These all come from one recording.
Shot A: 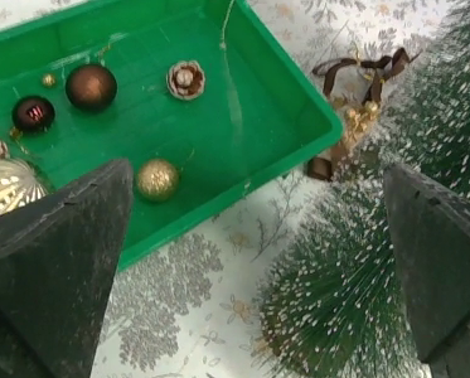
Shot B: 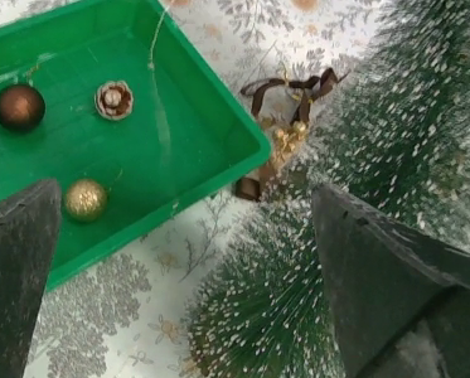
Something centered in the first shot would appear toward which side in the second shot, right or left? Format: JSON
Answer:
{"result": "left"}
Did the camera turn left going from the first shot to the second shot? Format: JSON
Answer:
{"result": "no"}
